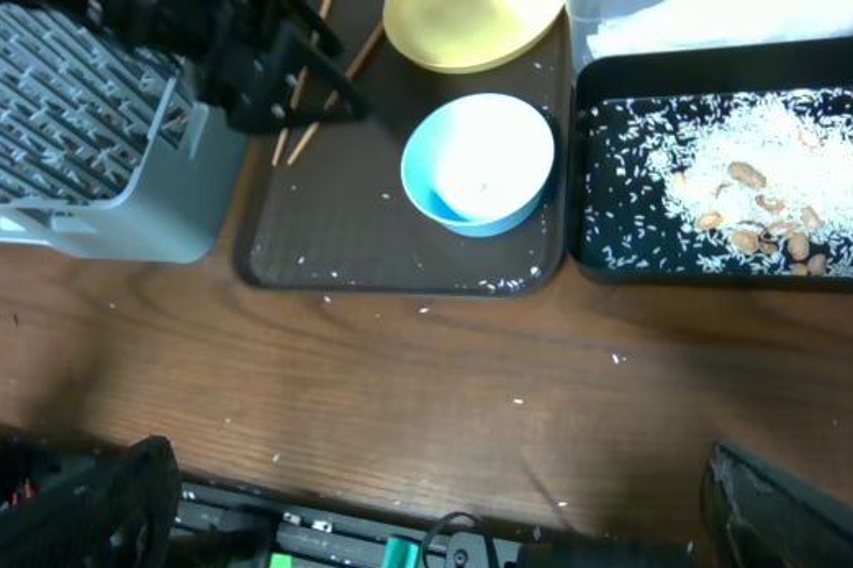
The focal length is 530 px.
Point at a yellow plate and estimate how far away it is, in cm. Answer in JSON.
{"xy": [457, 35], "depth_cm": 51.4}
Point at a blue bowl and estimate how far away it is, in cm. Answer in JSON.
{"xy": [478, 149], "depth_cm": 45.2}
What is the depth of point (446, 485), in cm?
37.2
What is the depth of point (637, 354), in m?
0.367
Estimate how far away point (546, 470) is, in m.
0.357
